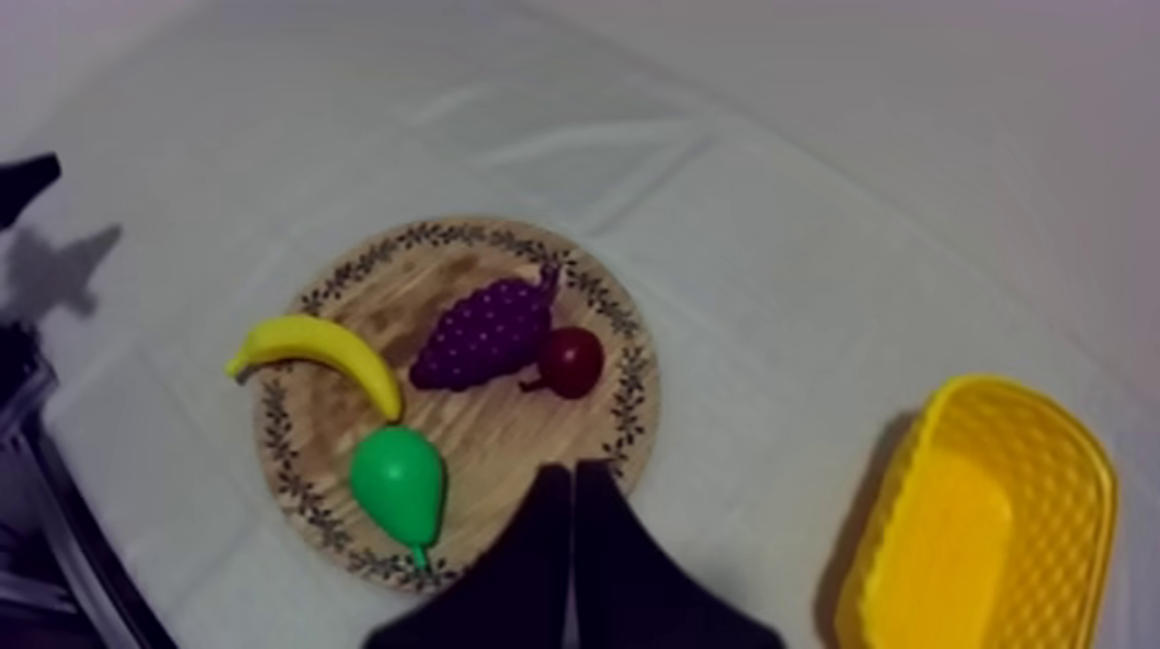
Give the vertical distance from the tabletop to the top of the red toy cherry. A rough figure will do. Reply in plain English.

Its top is 4 centimeters up.

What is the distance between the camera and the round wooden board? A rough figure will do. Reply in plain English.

46 centimeters, roughly.

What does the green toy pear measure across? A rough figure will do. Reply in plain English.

About 7 centimeters across.

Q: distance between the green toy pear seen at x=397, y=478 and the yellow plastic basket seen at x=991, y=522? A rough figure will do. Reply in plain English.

The distance is about 43 centimeters.

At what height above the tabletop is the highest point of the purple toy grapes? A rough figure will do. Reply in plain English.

Its top is 5 centimeters up.

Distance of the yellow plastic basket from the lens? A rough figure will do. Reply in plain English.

It's 44 centimeters away.

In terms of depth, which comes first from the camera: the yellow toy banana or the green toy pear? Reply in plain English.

The green toy pear, it seems.

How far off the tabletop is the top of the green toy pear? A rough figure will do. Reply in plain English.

It reaches 6 centimeters.

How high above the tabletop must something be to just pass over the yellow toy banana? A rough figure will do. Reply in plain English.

It reaches 3 centimeters.

